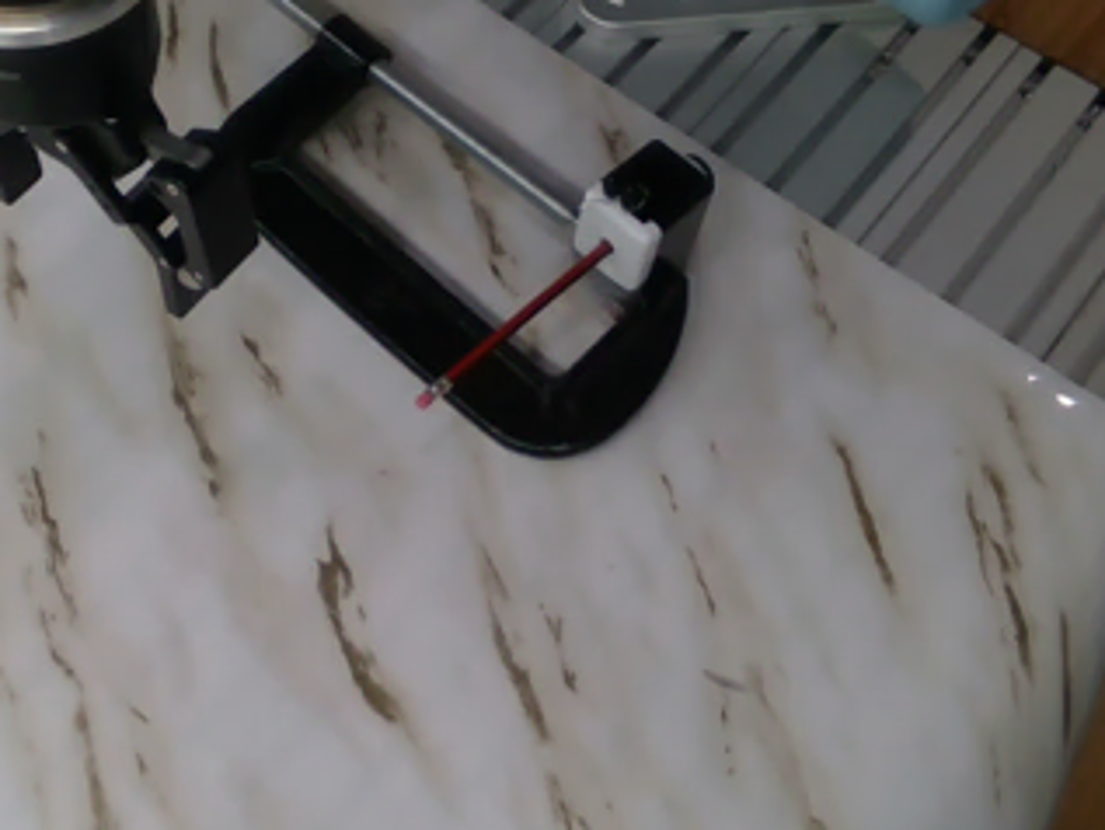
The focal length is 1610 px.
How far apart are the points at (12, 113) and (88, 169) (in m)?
0.044
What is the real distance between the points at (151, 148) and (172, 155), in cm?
1.0
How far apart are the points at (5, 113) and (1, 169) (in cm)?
11.7
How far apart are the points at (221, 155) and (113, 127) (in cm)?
3.8
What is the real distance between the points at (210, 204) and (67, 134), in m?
0.056
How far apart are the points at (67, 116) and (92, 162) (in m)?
0.037
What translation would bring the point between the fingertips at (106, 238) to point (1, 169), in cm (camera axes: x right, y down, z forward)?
-4.0, -2.7, -0.8
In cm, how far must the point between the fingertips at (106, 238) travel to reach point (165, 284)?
5.3
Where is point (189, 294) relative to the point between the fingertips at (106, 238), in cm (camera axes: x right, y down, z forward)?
3.8, 2.5, -3.5
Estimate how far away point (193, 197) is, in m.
0.548
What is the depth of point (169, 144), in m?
0.549
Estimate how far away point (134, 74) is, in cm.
53.7
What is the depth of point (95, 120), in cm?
54.8
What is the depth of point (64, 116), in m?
0.531
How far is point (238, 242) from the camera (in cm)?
58.7
